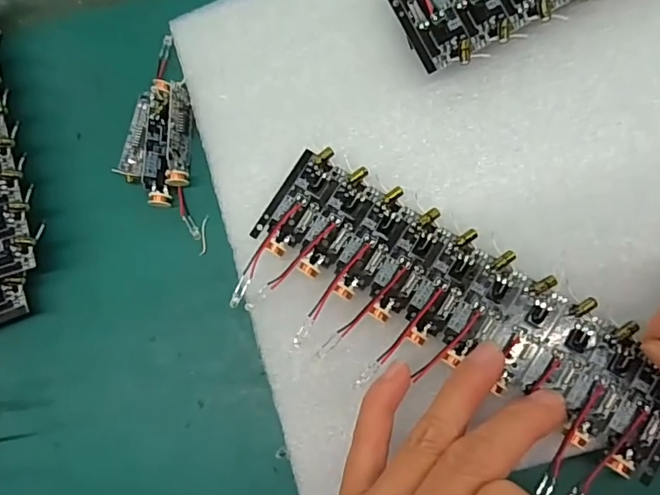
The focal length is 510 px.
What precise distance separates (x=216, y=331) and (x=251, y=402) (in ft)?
0.109

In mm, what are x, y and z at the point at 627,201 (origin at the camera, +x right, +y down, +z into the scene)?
(108, -17, 191)

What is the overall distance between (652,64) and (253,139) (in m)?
0.155

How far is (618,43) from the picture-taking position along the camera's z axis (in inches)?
7.91

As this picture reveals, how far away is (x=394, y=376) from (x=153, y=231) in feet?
0.405

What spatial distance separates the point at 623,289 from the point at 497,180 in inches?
2.33

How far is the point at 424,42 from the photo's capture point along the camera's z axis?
20.2 centimetres

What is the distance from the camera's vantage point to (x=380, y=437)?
0.169 m

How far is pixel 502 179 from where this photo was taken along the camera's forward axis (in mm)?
199

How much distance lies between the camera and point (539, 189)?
195mm

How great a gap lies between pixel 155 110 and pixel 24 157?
2.47 inches

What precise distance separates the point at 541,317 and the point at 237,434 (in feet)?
0.417

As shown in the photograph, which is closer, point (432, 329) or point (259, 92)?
point (432, 329)

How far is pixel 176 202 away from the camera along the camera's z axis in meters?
0.226

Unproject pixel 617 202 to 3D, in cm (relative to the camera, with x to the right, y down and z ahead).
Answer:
(10.5, -1.6, 19.1)

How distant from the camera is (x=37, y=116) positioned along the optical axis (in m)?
0.237

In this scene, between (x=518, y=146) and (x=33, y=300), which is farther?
(x=33, y=300)

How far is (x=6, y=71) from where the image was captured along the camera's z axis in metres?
0.240

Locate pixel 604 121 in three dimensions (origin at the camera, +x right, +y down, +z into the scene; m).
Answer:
(0.102, -0.047, 0.196)

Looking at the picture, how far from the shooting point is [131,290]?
0.225m

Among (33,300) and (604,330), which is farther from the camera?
(33,300)
